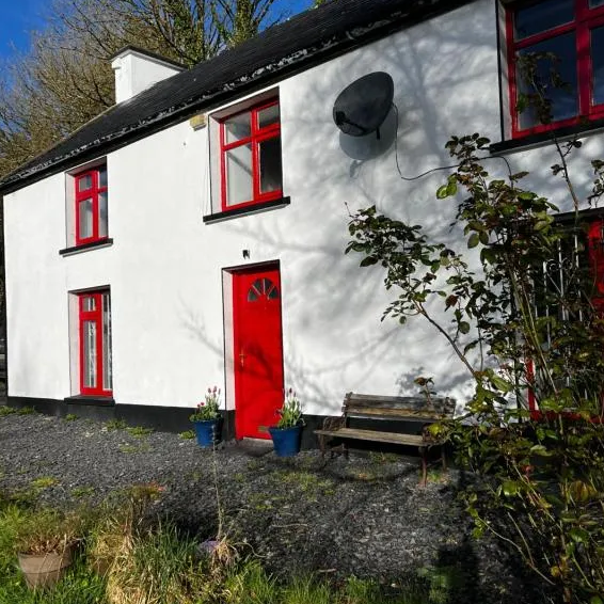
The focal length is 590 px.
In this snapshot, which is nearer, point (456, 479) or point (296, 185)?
point (456, 479)

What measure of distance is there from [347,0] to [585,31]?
17.2 feet

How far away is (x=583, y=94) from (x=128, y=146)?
24.5 feet

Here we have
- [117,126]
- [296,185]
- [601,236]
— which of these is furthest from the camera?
[117,126]

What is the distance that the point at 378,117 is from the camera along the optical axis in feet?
21.3

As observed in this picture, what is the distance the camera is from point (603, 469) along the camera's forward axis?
7.61 ft

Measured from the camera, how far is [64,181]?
11652mm

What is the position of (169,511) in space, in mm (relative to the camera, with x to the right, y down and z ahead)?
(-1211, 1912, 5368)

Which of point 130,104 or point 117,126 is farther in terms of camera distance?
point 130,104

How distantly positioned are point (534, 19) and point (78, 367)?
9627mm

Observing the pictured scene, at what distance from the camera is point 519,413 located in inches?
87.6

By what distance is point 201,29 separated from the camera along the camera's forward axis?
1941 centimetres

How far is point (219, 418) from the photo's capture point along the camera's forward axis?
27.0ft

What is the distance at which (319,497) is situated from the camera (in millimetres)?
5561

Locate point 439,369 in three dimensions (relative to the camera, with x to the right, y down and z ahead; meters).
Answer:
(1.46, 0.72, 6.26)

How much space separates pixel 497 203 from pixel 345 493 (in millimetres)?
3943

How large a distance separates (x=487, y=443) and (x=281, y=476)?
429 centimetres

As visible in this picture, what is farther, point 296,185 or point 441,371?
point 296,185

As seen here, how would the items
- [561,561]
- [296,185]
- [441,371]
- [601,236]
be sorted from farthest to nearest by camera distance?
[296,185]
[441,371]
[601,236]
[561,561]

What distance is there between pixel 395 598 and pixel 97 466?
16.4ft

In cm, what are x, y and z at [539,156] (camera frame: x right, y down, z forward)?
(227, -139, 561)

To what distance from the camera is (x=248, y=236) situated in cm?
830

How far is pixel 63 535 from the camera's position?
3.83 metres
